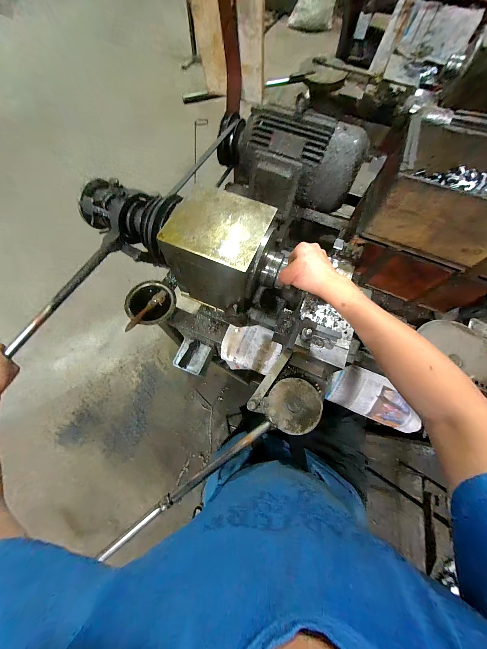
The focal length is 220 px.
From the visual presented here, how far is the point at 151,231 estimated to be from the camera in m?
0.433

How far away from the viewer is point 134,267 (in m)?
1.536

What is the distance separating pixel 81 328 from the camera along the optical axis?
1.407m

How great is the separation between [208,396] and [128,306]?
2.670ft

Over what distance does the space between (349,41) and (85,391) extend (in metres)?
3.204

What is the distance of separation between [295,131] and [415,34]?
231.3 centimetres

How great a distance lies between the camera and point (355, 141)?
0.528 m

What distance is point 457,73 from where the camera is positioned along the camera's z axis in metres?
0.765

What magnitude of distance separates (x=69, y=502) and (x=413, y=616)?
148.7 cm

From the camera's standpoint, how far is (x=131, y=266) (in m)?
1.525

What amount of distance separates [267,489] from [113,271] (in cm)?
157.1

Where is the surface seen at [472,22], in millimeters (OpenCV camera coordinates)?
(1554, -2053, 1505)

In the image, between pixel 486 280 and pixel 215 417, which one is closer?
pixel 486 280

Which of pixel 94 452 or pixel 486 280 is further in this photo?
pixel 94 452

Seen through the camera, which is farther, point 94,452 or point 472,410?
point 94,452

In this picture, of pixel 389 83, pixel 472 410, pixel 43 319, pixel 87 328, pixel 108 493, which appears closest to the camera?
pixel 472 410

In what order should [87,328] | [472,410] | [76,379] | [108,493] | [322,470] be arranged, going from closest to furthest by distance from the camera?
[472,410], [322,470], [108,493], [76,379], [87,328]

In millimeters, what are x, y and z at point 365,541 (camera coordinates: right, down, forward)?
(128, 228, 232)

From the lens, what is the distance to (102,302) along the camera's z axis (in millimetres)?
1472

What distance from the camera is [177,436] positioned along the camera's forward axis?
1.206 m

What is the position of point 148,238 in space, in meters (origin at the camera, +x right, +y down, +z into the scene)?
(-0.189, -0.173, 0.443)

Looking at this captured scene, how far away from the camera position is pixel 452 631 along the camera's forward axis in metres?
0.147

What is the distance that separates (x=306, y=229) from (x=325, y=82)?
1.895 ft
